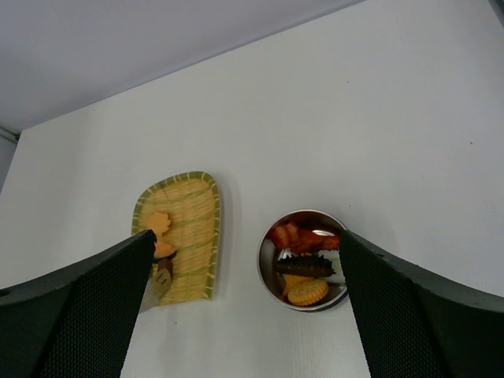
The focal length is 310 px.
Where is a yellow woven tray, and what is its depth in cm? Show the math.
Location: (187, 196)
Edges: (171, 177), (185, 301)
Span in pixels = √((185 - 171)² + (301 - 177)²) = 125 px
Physical span ≈ 20.7 cm
Depth = focal length × physical span / span in pixels = 310 × 20.7 / 125 = 51.3 cm
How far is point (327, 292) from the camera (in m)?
0.359
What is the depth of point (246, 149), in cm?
53.8
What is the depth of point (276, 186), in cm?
48.4
